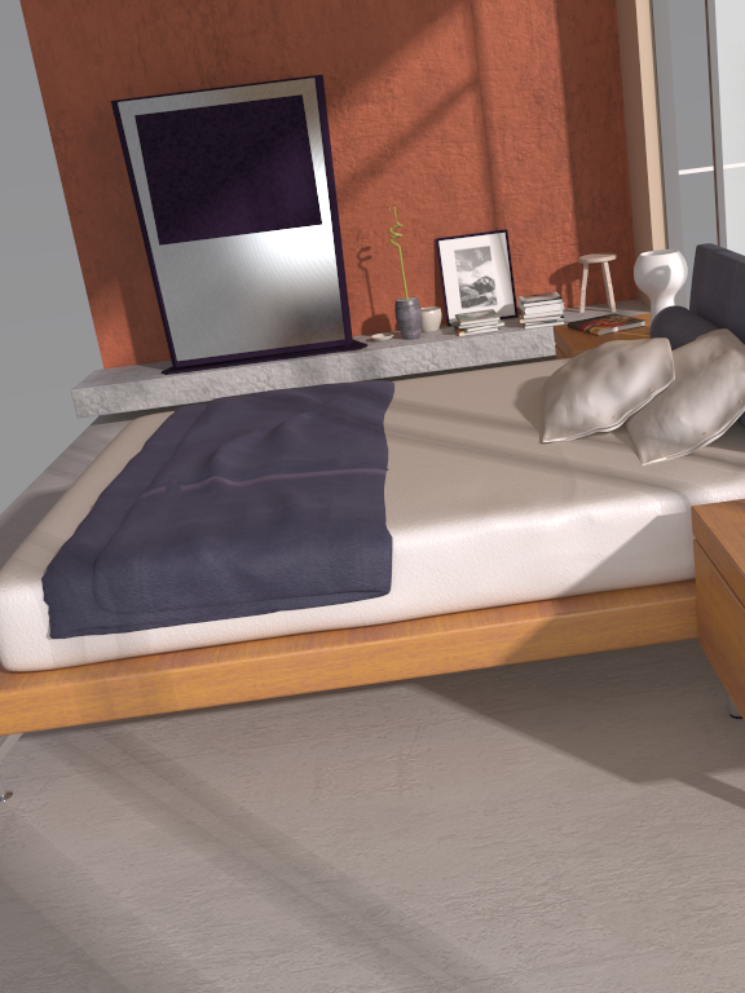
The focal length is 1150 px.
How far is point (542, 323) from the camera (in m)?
7.107
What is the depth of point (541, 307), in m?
7.065
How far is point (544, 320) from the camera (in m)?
7.074
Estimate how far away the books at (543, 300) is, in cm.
708.0
